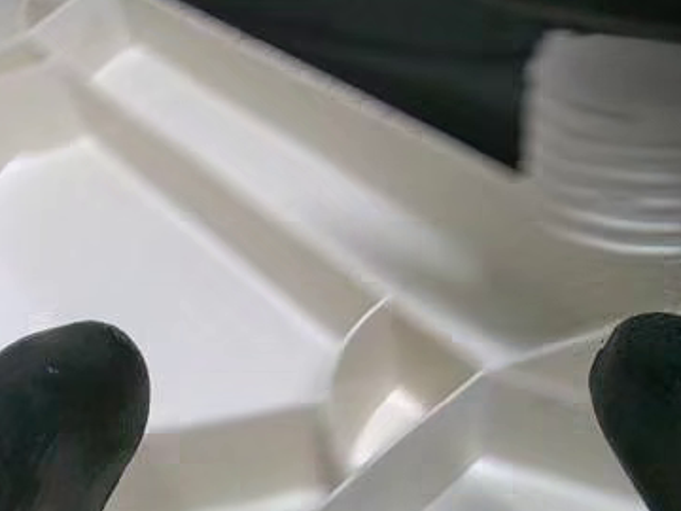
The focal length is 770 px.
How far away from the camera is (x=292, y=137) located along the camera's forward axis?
0.851ft

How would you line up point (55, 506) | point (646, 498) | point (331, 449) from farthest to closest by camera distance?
point (331, 449) → point (646, 498) → point (55, 506)

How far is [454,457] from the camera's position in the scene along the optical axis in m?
0.173

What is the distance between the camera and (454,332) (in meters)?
0.188

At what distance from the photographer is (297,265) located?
8.36 inches

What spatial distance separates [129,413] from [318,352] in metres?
0.108

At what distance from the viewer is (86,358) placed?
0.278 feet

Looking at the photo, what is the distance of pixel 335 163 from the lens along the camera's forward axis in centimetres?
24.5

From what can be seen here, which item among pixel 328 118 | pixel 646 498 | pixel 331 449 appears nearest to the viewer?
pixel 646 498

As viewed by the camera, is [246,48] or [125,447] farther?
[246,48]

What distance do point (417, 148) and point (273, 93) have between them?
0.069 m

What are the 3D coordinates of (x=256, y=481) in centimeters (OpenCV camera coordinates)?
(-2.0, 5.4, 18.1)

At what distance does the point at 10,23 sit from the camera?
29.6cm

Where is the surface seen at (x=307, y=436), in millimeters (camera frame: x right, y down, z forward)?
(-8, 44, 184)

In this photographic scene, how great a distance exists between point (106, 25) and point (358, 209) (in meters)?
0.140

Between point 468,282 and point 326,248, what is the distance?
0.124ft

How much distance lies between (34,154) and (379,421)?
18.1cm

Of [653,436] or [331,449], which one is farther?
[331,449]

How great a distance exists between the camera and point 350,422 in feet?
0.613

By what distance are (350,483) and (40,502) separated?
4.14 inches

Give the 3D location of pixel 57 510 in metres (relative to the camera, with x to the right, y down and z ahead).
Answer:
(-0.026, 0.023, 0.068)

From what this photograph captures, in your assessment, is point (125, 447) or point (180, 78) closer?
point (125, 447)

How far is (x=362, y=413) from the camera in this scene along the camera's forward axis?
18.9 centimetres
